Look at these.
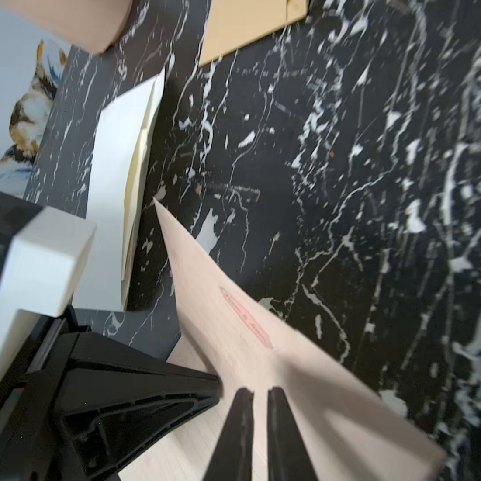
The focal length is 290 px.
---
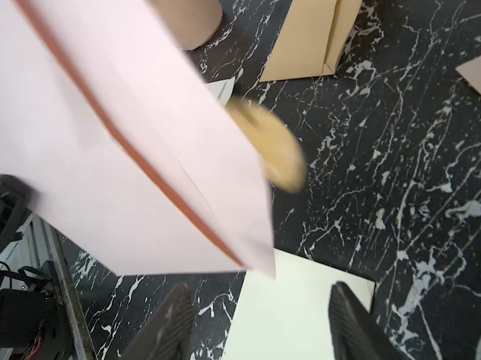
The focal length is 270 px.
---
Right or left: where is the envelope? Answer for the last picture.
right
